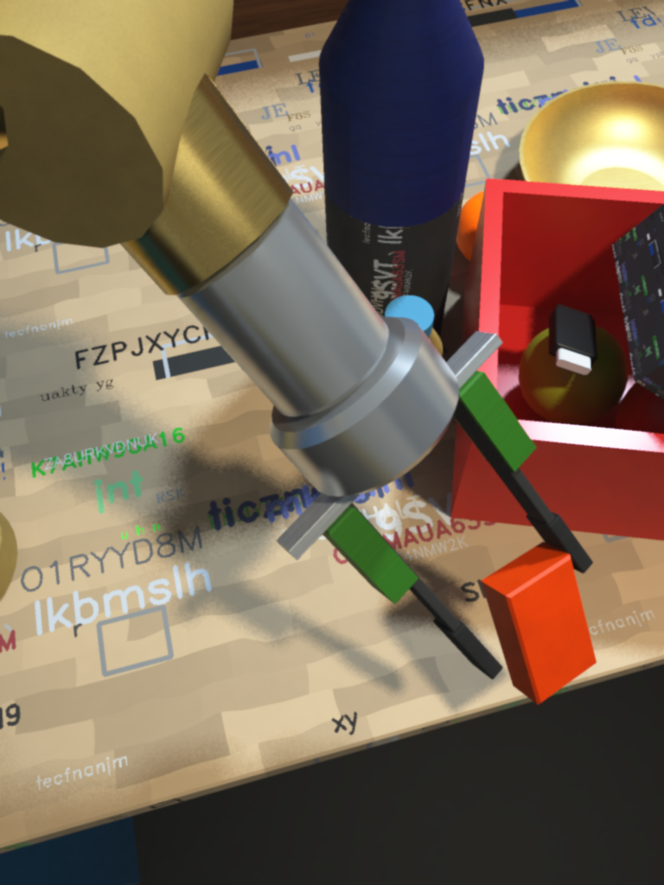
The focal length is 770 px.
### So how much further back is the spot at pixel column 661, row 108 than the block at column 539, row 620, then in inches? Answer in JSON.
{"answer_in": 12.4}

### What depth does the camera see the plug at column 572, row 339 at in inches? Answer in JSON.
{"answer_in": 19.3}

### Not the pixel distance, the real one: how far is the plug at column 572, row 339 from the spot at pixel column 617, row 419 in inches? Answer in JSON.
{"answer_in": 2.8}

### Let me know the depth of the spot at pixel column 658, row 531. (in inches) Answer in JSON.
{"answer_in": 20.1}

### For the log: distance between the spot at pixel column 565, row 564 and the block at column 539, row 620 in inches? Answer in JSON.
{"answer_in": 1.2}

